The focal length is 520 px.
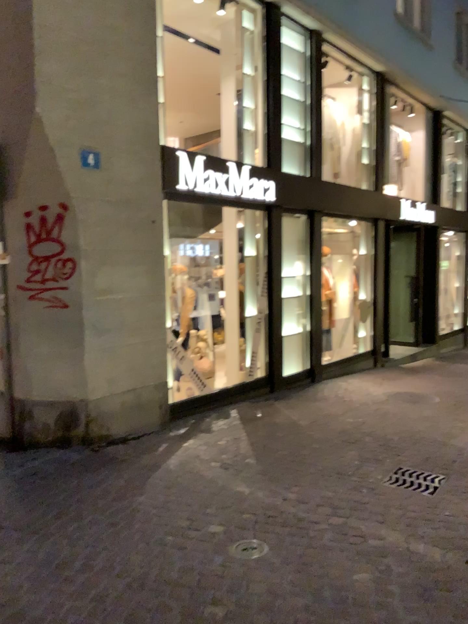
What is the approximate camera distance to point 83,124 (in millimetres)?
4445

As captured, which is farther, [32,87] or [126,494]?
[32,87]

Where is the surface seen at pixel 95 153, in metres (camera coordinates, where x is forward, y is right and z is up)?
(4.56, -1.21, 1.33)

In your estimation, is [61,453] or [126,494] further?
[61,453]

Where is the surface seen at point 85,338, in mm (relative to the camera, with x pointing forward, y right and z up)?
(4543, -1292, -294)

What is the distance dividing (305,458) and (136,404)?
1.69 m

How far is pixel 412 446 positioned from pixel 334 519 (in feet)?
5.86

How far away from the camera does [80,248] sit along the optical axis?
4.47 m

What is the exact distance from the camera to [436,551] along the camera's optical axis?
111 inches

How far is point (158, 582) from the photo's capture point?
2484 millimetres

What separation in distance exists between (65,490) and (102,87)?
3.34 metres

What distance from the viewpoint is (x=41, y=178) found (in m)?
4.37

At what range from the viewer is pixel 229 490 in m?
3.62

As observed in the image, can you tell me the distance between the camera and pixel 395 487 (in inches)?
146

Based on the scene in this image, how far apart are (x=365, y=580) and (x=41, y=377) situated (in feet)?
10.6

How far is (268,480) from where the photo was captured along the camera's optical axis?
12.5ft

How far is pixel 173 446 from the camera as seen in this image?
4.54 m

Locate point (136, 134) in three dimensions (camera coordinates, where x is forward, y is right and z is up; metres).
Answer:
(4.94, -0.92, 1.63)

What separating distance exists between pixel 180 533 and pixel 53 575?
72 cm

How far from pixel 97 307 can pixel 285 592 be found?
296 centimetres
